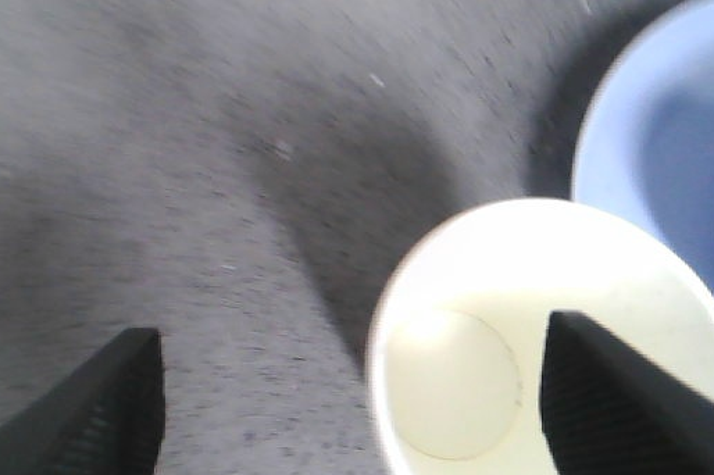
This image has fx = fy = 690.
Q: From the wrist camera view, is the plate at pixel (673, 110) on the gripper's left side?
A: nope
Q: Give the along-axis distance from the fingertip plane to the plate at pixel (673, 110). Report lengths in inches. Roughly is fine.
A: 8 inches
